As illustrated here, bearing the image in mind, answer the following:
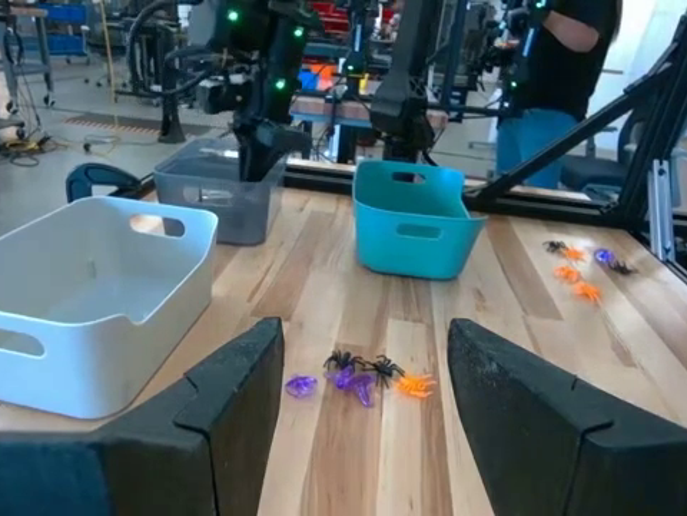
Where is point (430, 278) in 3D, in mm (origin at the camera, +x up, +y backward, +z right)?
(-23, -517, 95)

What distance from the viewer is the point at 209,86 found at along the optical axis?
48.5 cm

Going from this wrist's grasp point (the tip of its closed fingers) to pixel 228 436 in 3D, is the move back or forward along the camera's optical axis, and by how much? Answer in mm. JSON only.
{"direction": "back", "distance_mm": 46}

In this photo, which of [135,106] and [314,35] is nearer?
[314,35]

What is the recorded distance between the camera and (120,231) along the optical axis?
1.449ft

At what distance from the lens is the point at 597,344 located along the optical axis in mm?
437

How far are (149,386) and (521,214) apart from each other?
24.18 inches

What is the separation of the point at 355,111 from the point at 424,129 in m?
1.101

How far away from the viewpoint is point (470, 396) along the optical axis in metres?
0.092

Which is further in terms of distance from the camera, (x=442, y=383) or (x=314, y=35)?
(x=314, y=35)

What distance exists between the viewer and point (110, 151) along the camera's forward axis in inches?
153.95

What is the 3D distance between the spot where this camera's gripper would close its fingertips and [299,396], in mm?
244

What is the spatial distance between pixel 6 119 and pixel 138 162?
101.9 centimetres

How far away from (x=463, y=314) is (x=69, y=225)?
378 mm

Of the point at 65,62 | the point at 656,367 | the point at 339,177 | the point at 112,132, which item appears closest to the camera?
the point at 656,367

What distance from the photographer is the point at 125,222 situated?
0.438 meters

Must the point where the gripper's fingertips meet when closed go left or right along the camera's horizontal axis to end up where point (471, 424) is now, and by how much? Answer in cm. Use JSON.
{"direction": "right", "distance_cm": 1.9}

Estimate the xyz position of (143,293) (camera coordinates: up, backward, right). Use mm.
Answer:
(-34, -438, -192)

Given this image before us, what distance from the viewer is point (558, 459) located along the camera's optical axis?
2.57 inches

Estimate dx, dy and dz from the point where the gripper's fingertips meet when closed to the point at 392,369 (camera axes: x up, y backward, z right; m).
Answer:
(-0.069, -0.264, 0.033)

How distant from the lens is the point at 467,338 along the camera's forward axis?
94mm

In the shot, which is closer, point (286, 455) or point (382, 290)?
point (286, 455)

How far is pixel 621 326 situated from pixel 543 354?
0.119 m

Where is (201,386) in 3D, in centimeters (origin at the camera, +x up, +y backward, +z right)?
(-2.0, -7.0, -2.2)

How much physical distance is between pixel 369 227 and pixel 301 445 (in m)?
0.253

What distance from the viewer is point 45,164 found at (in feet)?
11.441

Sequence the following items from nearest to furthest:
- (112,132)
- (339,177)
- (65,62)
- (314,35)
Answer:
(314,35)
(339,177)
(112,132)
(65,62)
